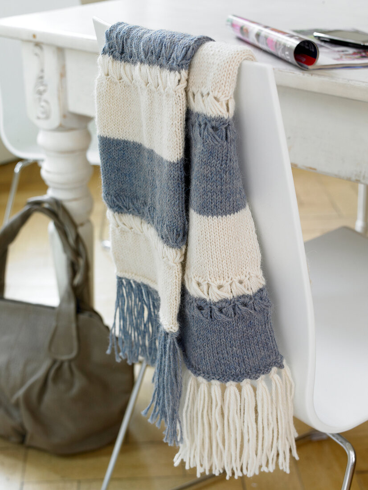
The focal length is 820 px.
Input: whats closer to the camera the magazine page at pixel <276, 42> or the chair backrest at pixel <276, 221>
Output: the chair backrest
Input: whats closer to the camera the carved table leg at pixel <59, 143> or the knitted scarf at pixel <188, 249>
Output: the knitted scarf
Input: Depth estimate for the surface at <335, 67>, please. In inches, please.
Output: about 50.3in
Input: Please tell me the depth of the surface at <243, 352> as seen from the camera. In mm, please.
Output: about 1165mm
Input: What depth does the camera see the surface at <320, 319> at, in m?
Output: about 1.401m
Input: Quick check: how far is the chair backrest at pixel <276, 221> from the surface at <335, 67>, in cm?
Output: about 31.9cm
